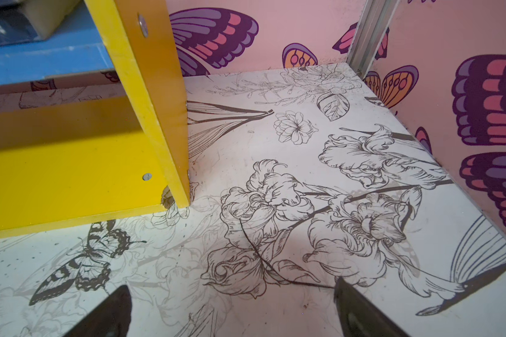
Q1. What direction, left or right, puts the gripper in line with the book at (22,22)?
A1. Left

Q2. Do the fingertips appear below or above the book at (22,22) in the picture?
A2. Below

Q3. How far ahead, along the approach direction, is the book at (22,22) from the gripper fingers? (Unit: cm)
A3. Approx. 5.5 cm

